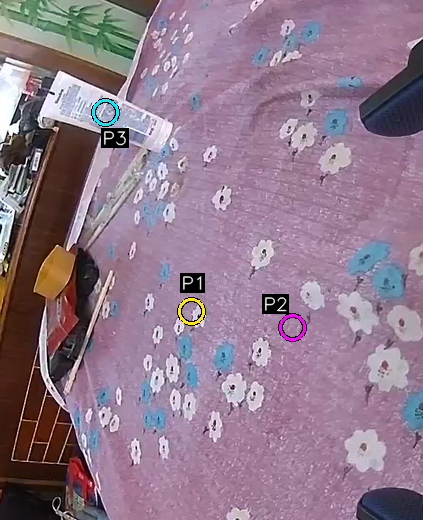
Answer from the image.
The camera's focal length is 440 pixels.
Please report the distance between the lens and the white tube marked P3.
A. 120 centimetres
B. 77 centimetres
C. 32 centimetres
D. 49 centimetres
D. 49 centimetres

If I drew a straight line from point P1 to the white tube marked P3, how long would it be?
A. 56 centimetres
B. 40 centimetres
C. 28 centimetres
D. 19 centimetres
C. 28 centimetres

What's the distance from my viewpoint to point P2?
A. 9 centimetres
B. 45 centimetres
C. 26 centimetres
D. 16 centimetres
C. 26 centimetres

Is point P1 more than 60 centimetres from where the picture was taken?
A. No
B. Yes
A. No

